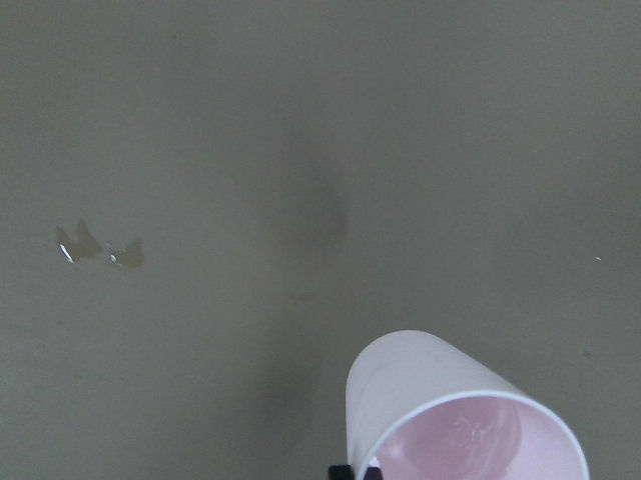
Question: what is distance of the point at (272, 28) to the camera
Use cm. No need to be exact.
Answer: Approx. 28 cm.

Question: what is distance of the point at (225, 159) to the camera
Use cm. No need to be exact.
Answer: Approx. 30 cm.

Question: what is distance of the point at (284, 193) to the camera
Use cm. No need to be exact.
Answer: Approx. 31 cm.

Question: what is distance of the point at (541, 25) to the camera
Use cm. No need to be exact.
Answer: Approx. 28 cm.

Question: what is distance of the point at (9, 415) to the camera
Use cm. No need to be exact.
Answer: Approx. 34 cm.

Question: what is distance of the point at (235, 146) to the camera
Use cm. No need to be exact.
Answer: Approx. 30 cm.

